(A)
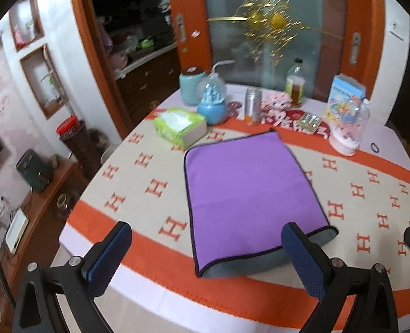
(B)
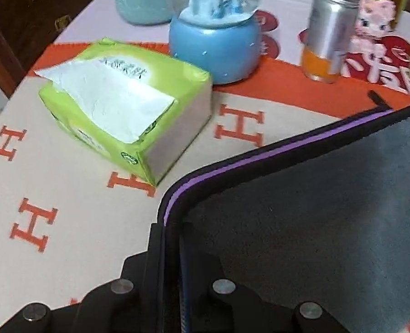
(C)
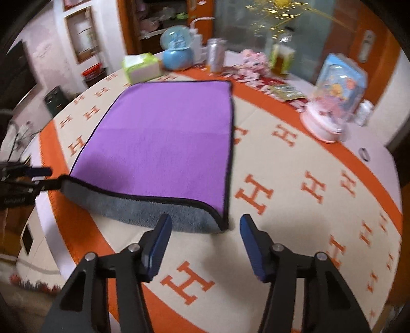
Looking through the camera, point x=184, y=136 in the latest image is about 0.256 metres away.
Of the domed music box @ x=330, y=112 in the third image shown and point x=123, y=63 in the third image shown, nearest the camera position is the domed music box @ x=330, y=112 in the third image shown.
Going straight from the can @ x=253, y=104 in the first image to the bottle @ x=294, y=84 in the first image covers 0.220 metres.
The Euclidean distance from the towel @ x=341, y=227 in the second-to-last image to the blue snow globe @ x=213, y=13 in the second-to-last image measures 0.213 metres.
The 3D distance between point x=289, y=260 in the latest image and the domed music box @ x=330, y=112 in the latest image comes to 0.331 metres.
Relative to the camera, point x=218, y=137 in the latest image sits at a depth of 0.257 metres.
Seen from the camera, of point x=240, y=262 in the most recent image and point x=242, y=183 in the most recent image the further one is point x=242, y=183 in the most recent image.
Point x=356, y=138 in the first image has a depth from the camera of 0.395 metres.
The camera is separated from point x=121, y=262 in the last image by 0.062 metres.
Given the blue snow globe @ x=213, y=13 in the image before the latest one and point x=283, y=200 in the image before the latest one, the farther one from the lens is the blue snow globe @ x=213, y=13 in the image before the latest one.
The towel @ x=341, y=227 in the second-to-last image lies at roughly 0.131 metres from the camera.
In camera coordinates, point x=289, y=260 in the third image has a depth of 0.063 metres.
